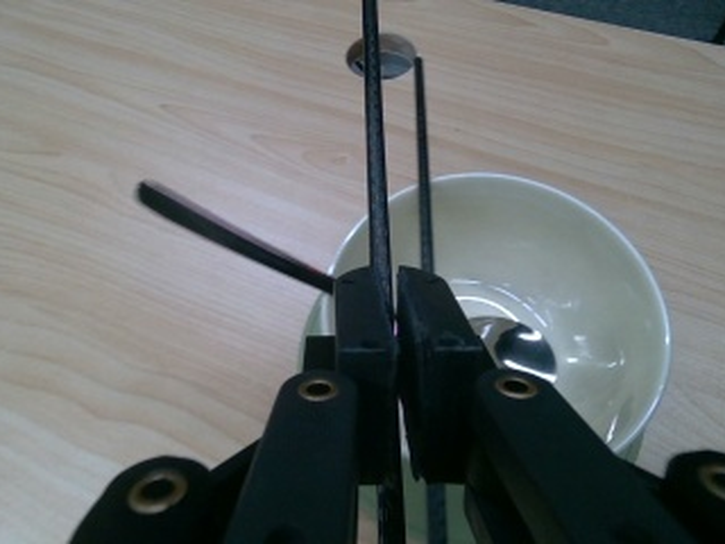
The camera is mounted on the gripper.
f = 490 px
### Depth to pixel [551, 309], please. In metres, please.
0.224 metres

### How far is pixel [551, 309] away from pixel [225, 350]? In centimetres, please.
15.8 centimetres

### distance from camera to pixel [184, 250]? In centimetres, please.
27.8 centimetres

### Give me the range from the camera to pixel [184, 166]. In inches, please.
12.1 inches

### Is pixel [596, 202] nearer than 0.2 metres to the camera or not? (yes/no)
no

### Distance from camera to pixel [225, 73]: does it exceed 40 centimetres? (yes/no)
no

